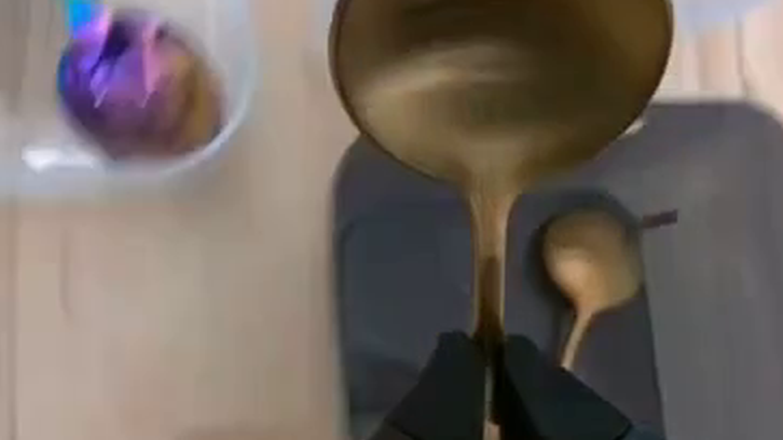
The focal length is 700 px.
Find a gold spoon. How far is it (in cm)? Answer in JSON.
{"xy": [505, 22], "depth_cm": 10.9}
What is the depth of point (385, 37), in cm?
10.7
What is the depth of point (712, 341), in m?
0.242
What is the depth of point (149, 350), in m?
0.227
